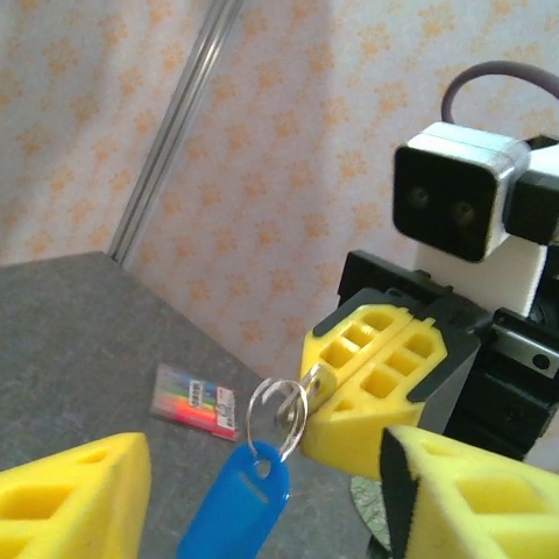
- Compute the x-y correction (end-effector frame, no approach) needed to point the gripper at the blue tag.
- 0.7 cm left, then 3.8 cm down
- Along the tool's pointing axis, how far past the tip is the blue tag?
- 1.6 cm
